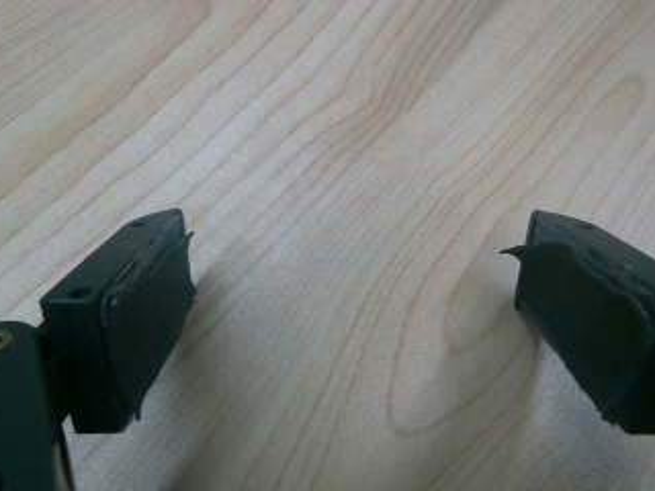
the point at column 86, row 273 depth (m)	0.07
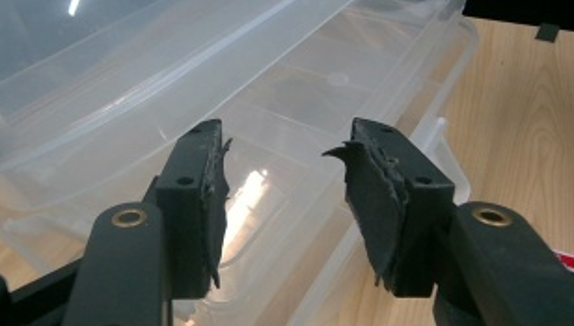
the point at column 558, row 49 depth (m)	0.50
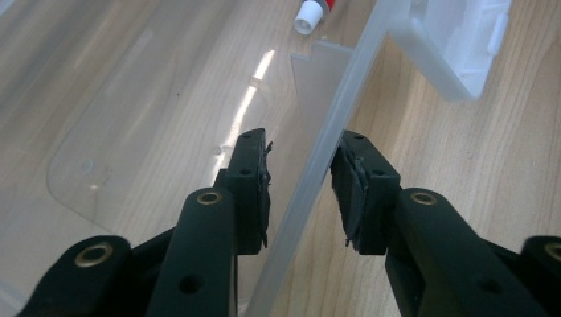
the point at column 35, row 283 depth (m)	0.17
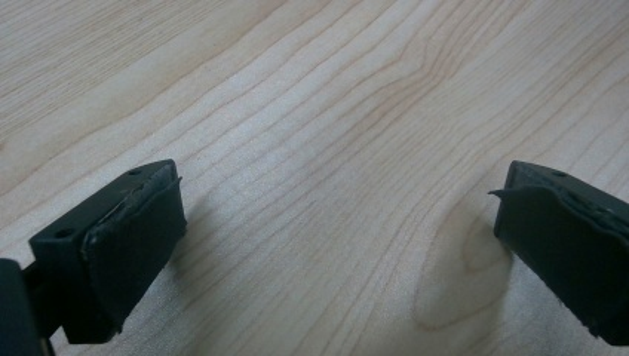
the point at column 178, row 74 depth (m)	0.12
